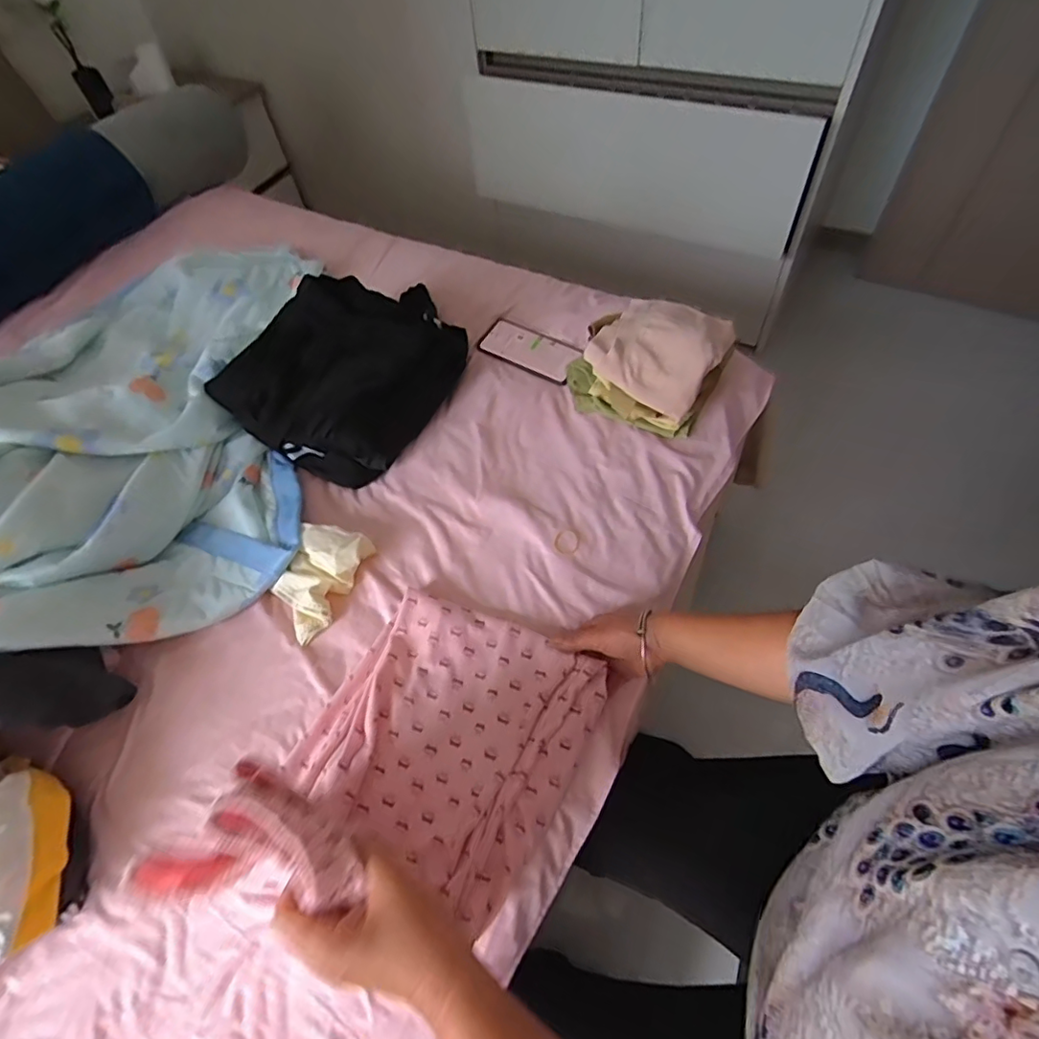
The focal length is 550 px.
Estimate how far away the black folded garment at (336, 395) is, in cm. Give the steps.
Edge pixels: (422, 284), (269, 449)
Physical size across the view ≈ 32.3 cm
Apparent size = √((422 - 269)² + (449 - 284)²) = 225 px
Distance from the camera = focal length · physical size / apparent size = 550 · 32.3 / 225 = 79.0 cm
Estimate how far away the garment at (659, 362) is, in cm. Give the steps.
Edge pixels: (593, 333), (697, 397)
Physical size across the view ≈ 16.9 cm
Apparent size = √((697 - 593)² + (397 - 333)²) = 122 px
Distance from the camera = focal length · physical size / apparent size = 550 · 16.9 / 122 = 76.2 cm
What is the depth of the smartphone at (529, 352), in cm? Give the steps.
Edge pixels: (484, 335), (568, 371)
Physical size across the view ≈ 14.6 cm
Apparent size = √((568 - 484)² + (371 - 335)²) = 91 px
Distance from the camera = focal length · physical size / apparent size = 550 · 14.6 / 91 = 88.2 cm
